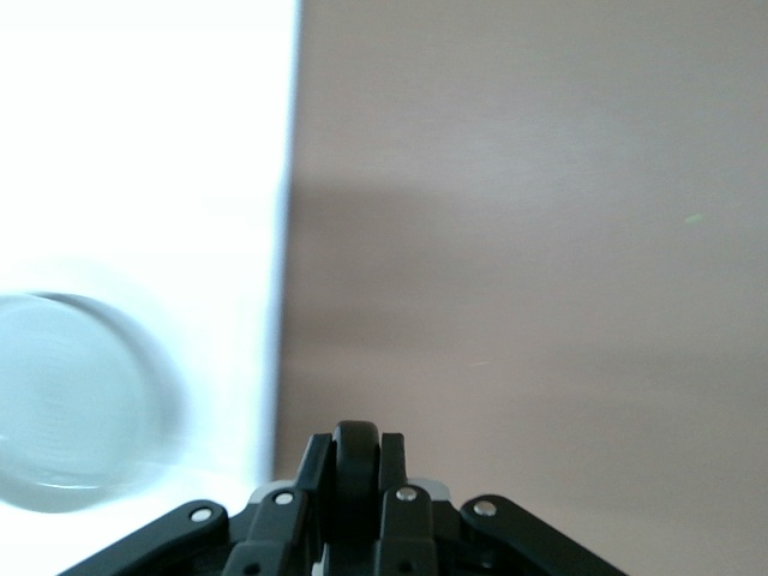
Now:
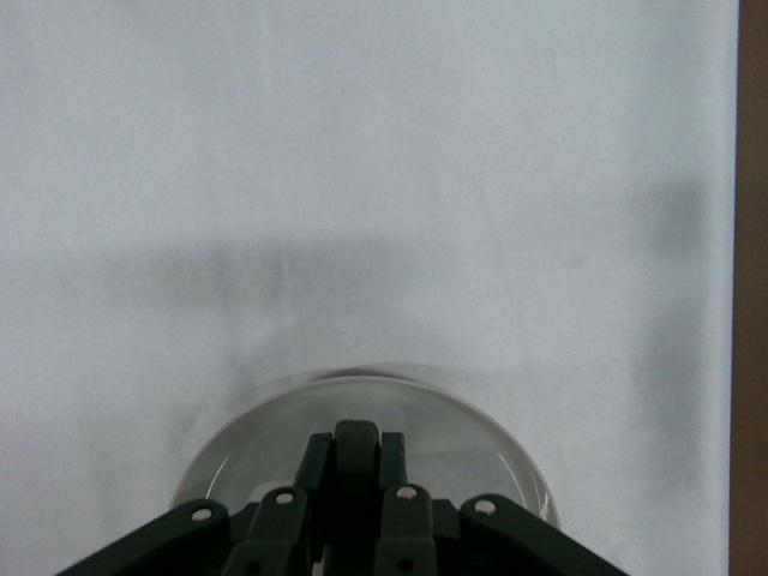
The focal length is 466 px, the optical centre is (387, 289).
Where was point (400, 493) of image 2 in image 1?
on the gripper
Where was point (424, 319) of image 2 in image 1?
[91, 260]
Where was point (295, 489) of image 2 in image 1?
on the gripper
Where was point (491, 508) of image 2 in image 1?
on the gripper
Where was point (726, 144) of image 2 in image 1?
[273, 194]
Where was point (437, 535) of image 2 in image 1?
on the gripper
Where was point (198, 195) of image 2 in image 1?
out of view
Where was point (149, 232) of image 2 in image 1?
out of view
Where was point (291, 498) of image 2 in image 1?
on the gripper
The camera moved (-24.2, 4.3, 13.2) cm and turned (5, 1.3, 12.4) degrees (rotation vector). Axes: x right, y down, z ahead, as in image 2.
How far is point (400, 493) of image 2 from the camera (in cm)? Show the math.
Same point in image 1: it moves with the camera, so can't triangulate
Estimated depth ~ 11.7 cm
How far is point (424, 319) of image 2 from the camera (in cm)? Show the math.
Same point in image 1: (91, 260)
Lens distortion: small
Without the rotation = (91, 260) rotated by (-5, -1.3, -12.4) degrees = (80, 367)
Shift in x = 80 - 424 = -344 px
Pixels from centre = 80 - 387 = -307 px
Depth = (focal length * move right - pixels from centre * move ahead) / shift = (466 * (-24.2) - (-307) * 13.2) / (-344) = (-11277.2 - (-4052.4)) / (-344) = -7224.8 / (-344) = 21.0 cm
